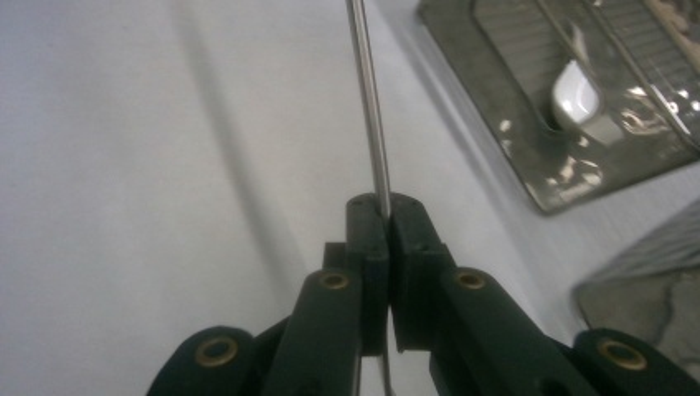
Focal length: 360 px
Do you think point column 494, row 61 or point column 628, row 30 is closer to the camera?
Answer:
point column 494, row 61
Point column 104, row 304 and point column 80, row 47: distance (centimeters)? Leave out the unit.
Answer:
10.8
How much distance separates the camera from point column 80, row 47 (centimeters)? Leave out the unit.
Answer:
14.9
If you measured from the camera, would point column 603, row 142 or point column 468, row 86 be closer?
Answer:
point column 603, row 142
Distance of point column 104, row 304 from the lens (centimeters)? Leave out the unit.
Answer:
12.1
